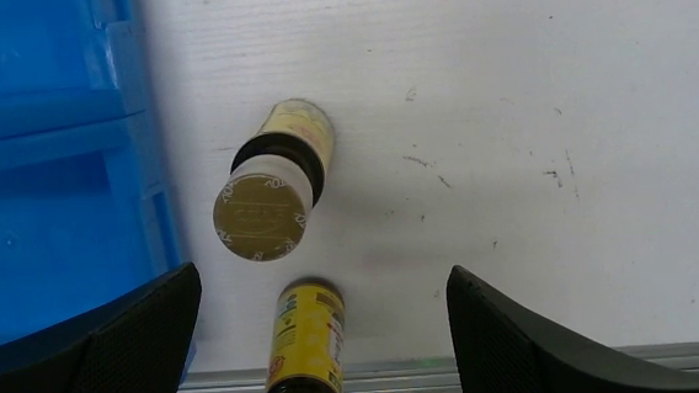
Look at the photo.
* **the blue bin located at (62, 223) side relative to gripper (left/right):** Left
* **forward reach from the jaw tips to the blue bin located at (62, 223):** 10.4 cm
